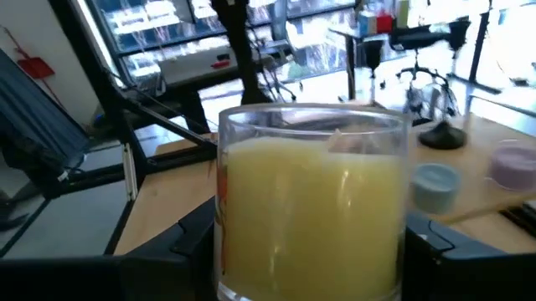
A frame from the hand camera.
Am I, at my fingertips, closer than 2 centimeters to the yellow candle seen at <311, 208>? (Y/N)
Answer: N.
